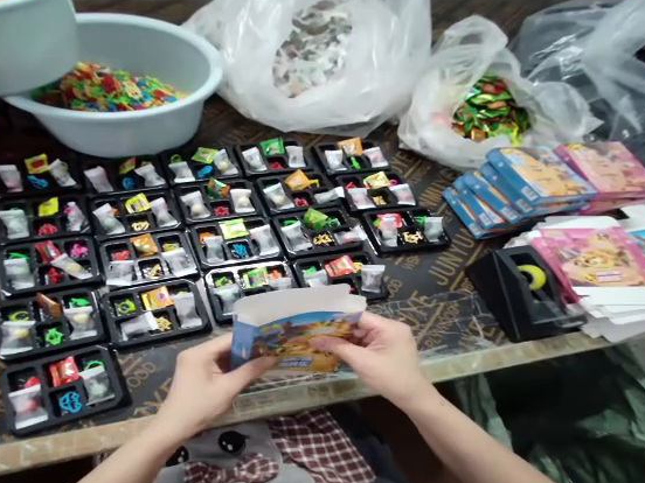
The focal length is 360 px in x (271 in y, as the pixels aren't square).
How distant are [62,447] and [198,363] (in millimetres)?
198

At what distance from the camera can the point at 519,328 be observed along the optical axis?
49.9 cm

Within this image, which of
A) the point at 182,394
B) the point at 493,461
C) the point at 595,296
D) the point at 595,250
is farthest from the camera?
the point at 595,250

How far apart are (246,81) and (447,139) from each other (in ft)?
1.076

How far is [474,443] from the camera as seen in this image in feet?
0.923

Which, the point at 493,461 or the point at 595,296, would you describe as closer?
the point at 493,461

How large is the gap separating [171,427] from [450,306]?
0.411 meters

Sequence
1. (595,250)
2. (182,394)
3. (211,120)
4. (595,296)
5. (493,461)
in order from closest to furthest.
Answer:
(182,394) → (493,461) → (595,296) → (595,250) → (211,120)

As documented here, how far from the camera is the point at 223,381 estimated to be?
0.265m

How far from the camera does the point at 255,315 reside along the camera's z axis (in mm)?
253

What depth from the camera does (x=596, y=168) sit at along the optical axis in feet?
1.991

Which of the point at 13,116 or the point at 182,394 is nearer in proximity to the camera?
the point at 182,394

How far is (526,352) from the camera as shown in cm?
47.2

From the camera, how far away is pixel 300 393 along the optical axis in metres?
0.360

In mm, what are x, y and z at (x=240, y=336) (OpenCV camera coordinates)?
(-65, 100, 271)

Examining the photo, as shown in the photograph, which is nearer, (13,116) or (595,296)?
(595,296)

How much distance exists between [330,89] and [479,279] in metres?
0.460

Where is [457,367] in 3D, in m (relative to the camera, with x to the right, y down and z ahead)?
(0.159, 0.201, 0.435)

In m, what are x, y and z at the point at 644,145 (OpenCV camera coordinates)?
(0.489, -0.183, 0.711)

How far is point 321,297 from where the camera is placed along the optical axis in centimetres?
28.1

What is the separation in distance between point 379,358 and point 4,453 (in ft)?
1.235

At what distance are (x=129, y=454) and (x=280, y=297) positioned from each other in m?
0.198

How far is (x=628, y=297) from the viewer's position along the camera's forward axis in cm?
50.3
